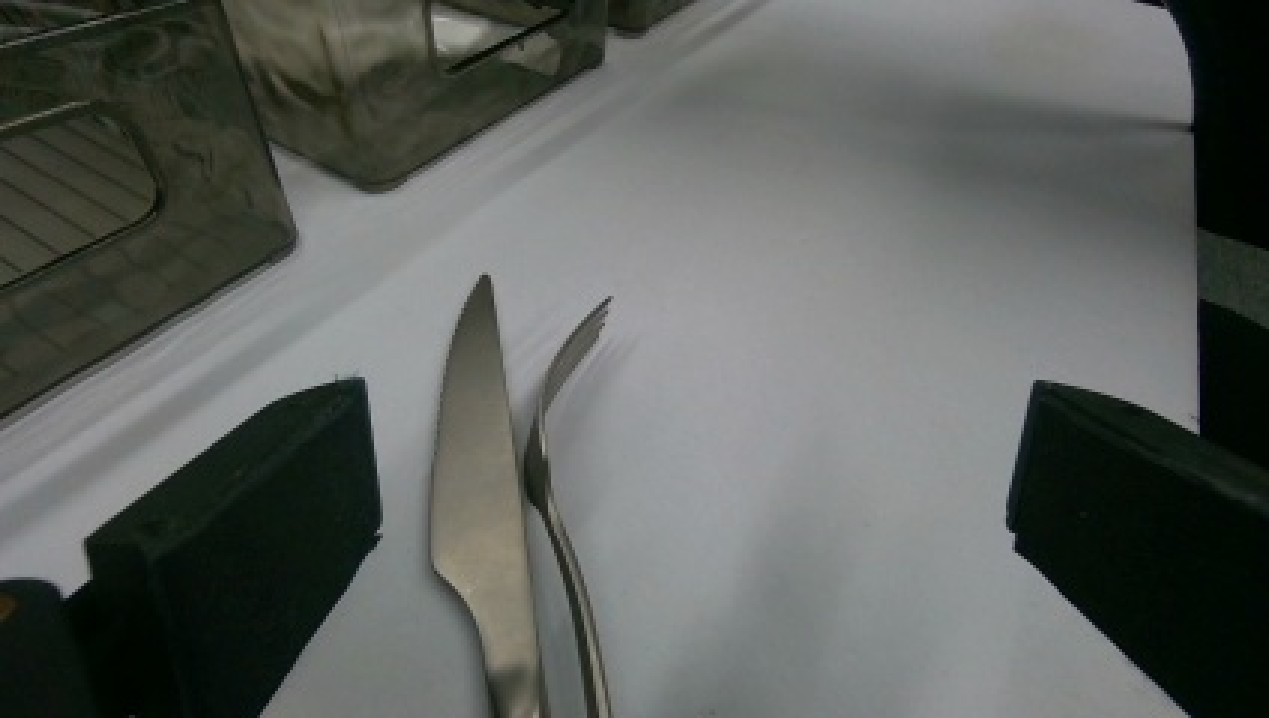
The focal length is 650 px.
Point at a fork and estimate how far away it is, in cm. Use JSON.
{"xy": [579, 342], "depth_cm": 17.7}
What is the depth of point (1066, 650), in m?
0.14
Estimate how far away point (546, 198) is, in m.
0.24
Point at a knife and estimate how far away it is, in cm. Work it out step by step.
Location: (477, 492)
Opposite edges: (431, 506), (521, 495)
Size in pixels = √((521 - 431)² + (506 - 495)²) = 91 px
Actual size ≈ 2.1 cm
Distance = focal length · actual size / size in pixels = 650 · 2.1 / 91 = 15.0 cm
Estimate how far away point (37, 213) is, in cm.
20.6
